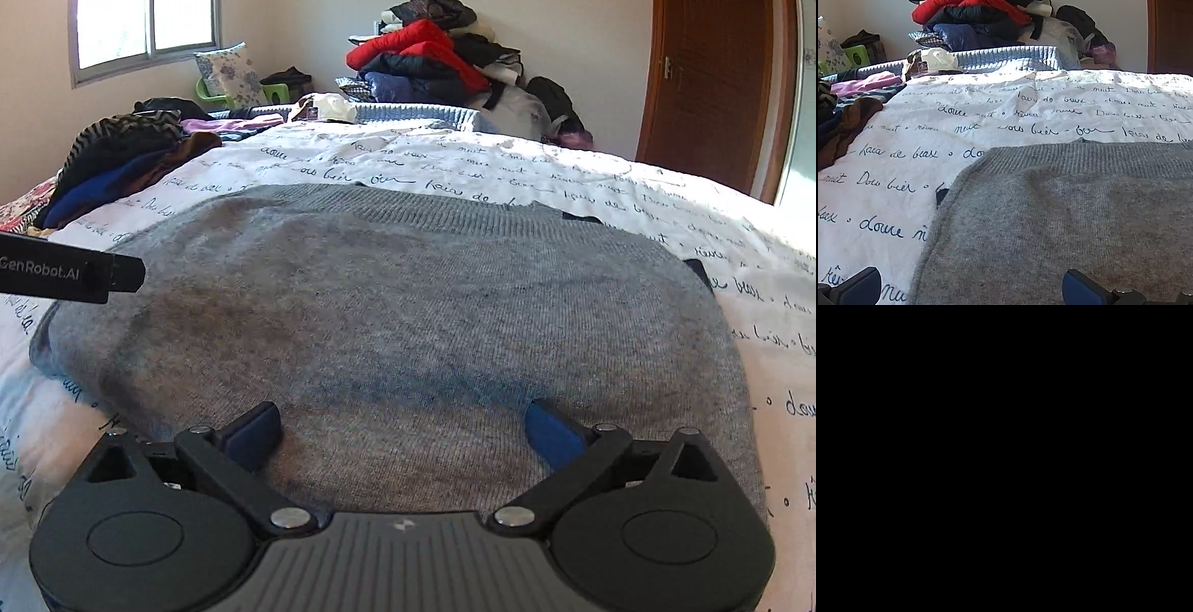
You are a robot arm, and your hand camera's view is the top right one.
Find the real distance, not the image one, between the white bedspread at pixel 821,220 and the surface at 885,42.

About 2.67 metres

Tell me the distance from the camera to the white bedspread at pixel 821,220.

About 0.28 metres

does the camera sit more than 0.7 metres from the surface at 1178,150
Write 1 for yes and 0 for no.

0

